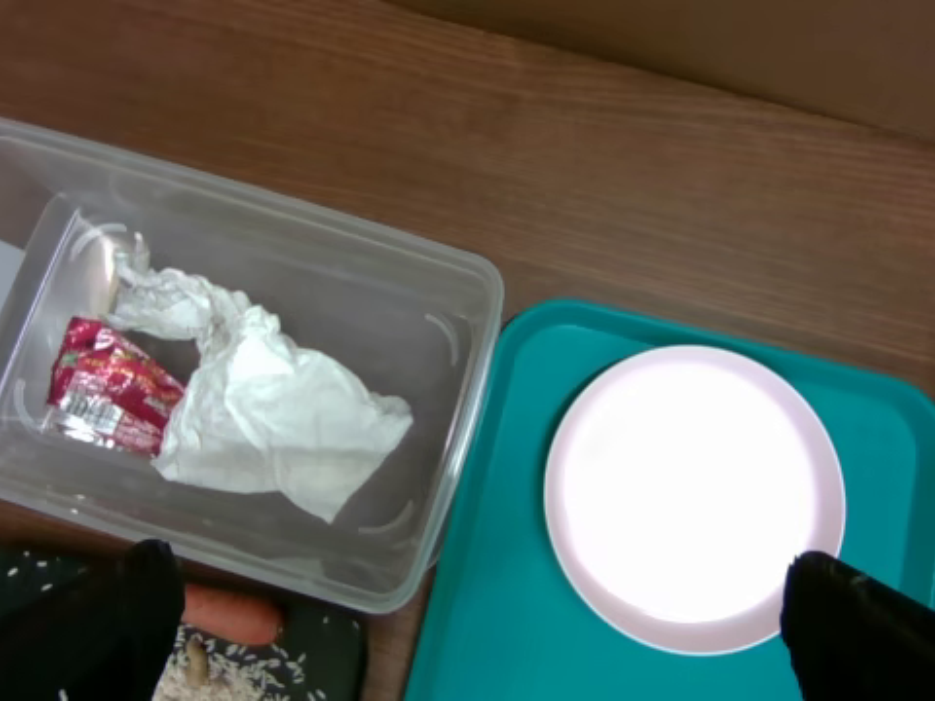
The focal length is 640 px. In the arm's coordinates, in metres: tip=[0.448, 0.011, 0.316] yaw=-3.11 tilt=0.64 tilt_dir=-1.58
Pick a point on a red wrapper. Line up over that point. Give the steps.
Red wrapper: at (113, 398)
Going straight down, the gripper lands at: (465, 494)
Gap right in the image ≈ -0.214 m
Gap up in the image ≈ 0.055 m
Image right, in the arm's axes = (cos(yaw), sin(yaw)) = (cos(-3.11), sin(-3.11)) = (-1.000, -0.032)
Image up, in the arm's axes = (-sin(yaw), cos(yaw)) = (0.032, -1.000)
Move = gap right * image right + gap up * image up = -0.214 * (-1.000, -0.032) + 0.055 * (0.032, -1.000) = (0.216, -0.048) m
Goal = tip + move = (0.448, 0.011) + (0.216, -0.048) = (0.664, -0.037) m
Distance to move = sqrt(0.216^2 + (-0.048)^2) = 0.221 m
Lined up before moving (within 0.02 m)? 0.221 >= 0.02, so no
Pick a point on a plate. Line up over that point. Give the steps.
Plate: at (692, 478)
Going straight down, the gripper lands at: (465, 494)
Gap right in the image ≈ 0.145 m
Gap up in the image ≈ 0.012 m
Image right, in the arm's axes = (cos(yaw), sin(yaw)) = (cos(-3.11), sin(-3.11)) = (-1.000, -0.032)
Image up, in the arm's axes = (-sin(yaw), cos(yaw)) = (0.032, -1.000)
Move = gap right * image right + gap up * image up = 0.145 * (-1.000, -0.032) + 0.012 * (0.032, -1.000) = (-0.145, -0.017) m
Goal = tip + move = (0.448, 0.011) + (-0.145, -0.017) = (0.303, -0.006) m
Distance to move = sqrt((-0.145)^2 + (-0.017)^2) = 0.146 m
Lined up before moving (within 0.02 m)? 0.146 >= 0.02, so no
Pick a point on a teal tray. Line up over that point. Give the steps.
Teal tray: at (515, 643)
Going straight down, the gripper lands at: (465, 494)
Gap right in the image ≈ 0.032 m
Gap up in the image ≈ -0.091 m
Image right, in the arm's axes = (cos(yaw), sin(yaw)) = (cos(-3.11), sin(-3.11)) = (-1.000, -0.032)
Image up, in the arm's axes = (-sin(yaw), cos(yaw)) = (0.032, -1.000)
Move = gap right * image right + gap up * image up = 0.032 * (-1.000, -0.032) + (-0.091) * (0.032, -1.000) = (-0.035, 0.090) m
Goal = tip + move = (0.448, 0.011) + (-0.035, 0.090) = (0.413, 0.101) m
Distance to move = sqrt((-0.035)^2 + 0.090^2) = 0.097 m
Lined up before moving (within 0.02 m)? 0.097 >= 0.02, so no
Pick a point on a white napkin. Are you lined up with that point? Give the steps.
White napkin: at (281, 427)
Going straight down, the gripper lands at: (465, 494)
Gap right in the image ≈ -0.111 m
Gap up in the image ≈ 0.039 m
Image right, in the arm's axes = (cos(yaw), sin(yaw)) = (cos(-3.11), sin(-3.11)) = (-1.000, -0.032)
Image up, in the arm's axes = (-sin(yaw), cos(yaw)) = (0.032, -1.000)
Move = gap right * image right + gap up * image up = -0.111 * (-1.000, -0.032) + 0.039 * (0.032, -1.000) = (0.112, -0.035) m
Goal = tip + move = (0.448, 0.011) + (0.112, -0.035) = (0.560, -0.024) m
Distance to move = sqrt(0.112^2 + (-0.035)^2) = 0.117 m
Lined up (within 0.02 m)? 0.117 >= 0.02, so no
